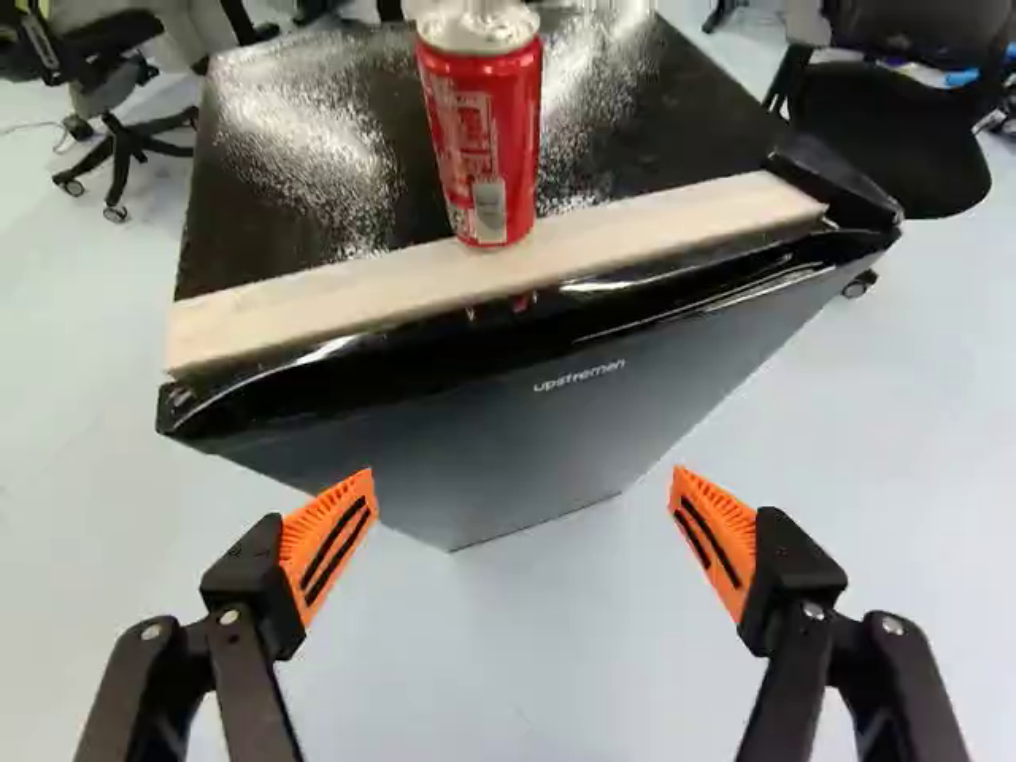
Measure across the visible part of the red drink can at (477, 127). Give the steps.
True size ≈ 5.4 cm
Opposite edges: (431, 134), (538, 119)
Size in pixels = √((538 - 431)² + (134 - 119)²) = 108 px
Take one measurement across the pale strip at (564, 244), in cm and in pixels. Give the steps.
True size ≈ 41.4 cm
Opposite edges: (168, 340), (795, 189)
Size in pixels = √((795 - 168)² + (340 - 189)²) = 645 px
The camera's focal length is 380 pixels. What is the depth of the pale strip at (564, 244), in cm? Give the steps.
Distance = focal length · true size / size in pixels = 380 · 41.4 / 645 = 24.4 cm
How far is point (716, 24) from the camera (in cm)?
215.9
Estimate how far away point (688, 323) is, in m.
0.25
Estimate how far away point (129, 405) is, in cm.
106.9
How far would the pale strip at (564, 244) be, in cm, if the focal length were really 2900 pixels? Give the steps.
Distance = focal length · true size / size in pixels = 2900 · 41.4 / 645 = 186.1 cm
